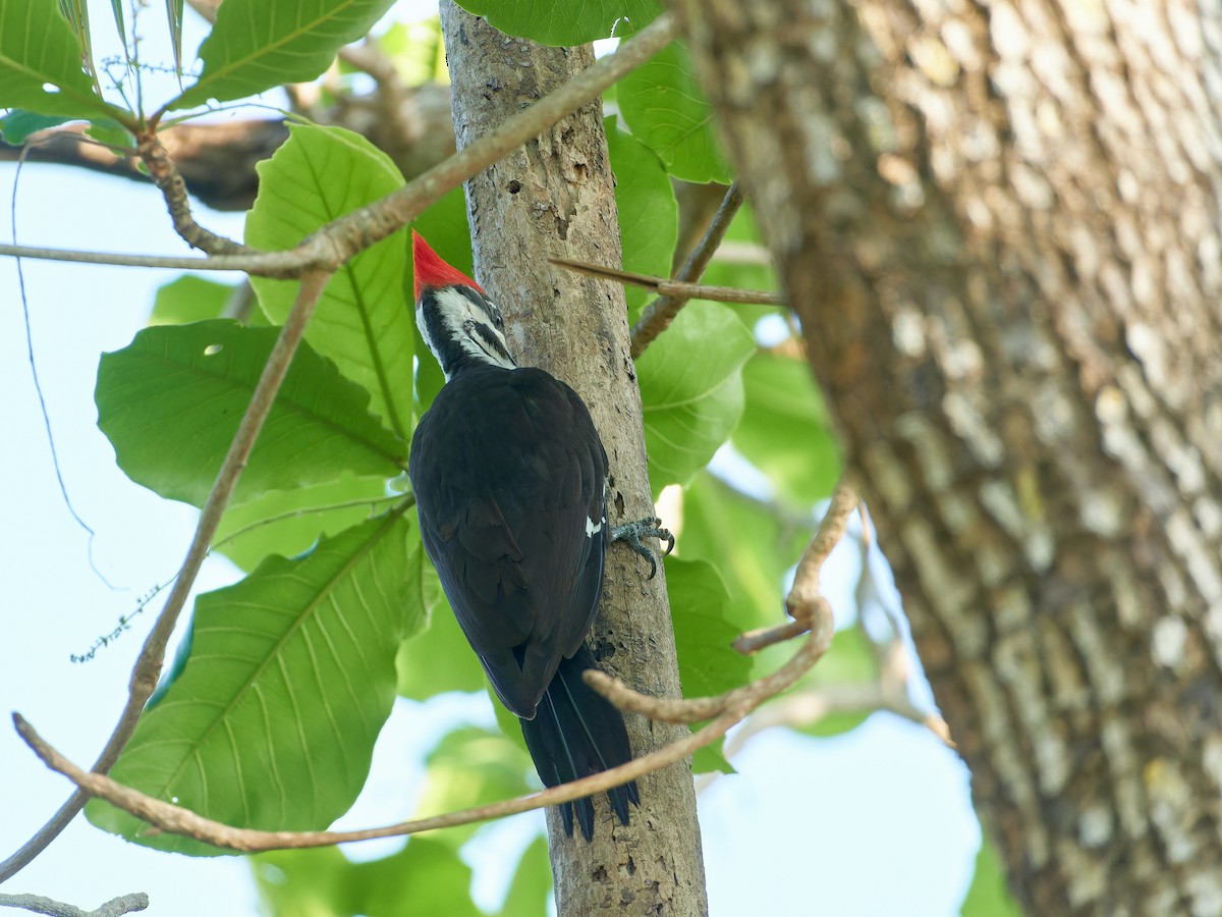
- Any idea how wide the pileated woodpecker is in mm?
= 141
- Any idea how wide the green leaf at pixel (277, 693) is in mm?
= 147
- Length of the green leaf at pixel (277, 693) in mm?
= 267
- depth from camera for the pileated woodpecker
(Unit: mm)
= 1103
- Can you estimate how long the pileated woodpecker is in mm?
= 390
